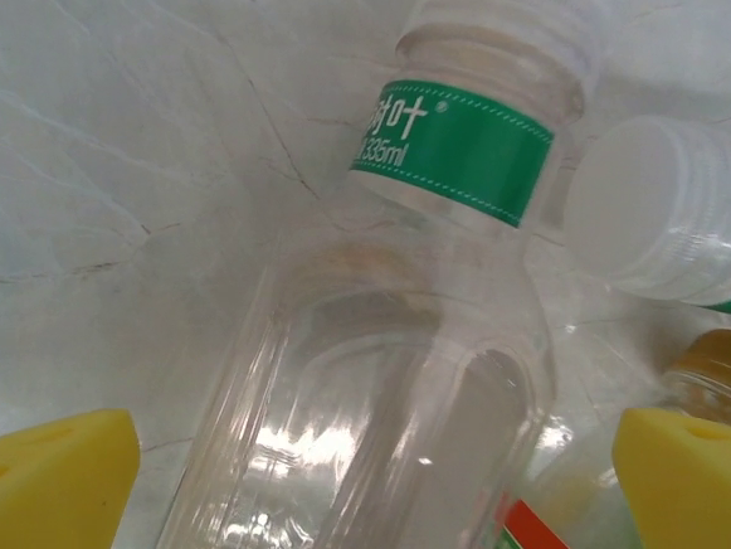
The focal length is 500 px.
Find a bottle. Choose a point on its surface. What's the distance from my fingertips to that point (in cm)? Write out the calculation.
Where the fingertips would meet: pixel (375, 435), depth ≈ 9.3 cm
Bottle: pixel (388, 379), depth ≈ 13.6 cm
Ahead = object depth - fingertip depth = 13.6 - 9.3 = 4.3 cm
Right of the fingertips ≈ 0.4 cm
Down from the fingertips ≈ 0.1 cm
Straight-line distance = sqrt(ahead^2 + right^2 + down^2) = sqrt(4.3^2 + 0.4^2 + 0.1^2) = 4.3 cm
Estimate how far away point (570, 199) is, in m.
0.12
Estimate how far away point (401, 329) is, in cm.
13.4
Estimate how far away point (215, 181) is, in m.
0.12
